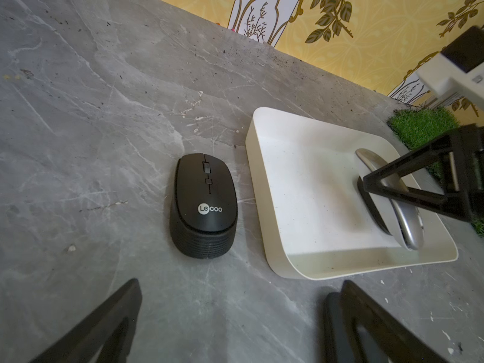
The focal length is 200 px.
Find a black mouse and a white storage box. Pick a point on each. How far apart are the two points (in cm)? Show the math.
Black mouse: at (204, 206), depth ≈ 16.7 cm
White storage box: at (325, 240), depth ≈ 23.9 cm
Offset across the image ≈ 13.9 cm
Depth offset = 23.9 - 16.7 = 7.2 cm
Straight-line distance = √(offset across the image² + depth offset²) = √(13.9² + 7.2²) = 15.7 cm
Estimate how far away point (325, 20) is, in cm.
47.4
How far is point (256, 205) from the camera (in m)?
0.23
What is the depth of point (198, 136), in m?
0.25
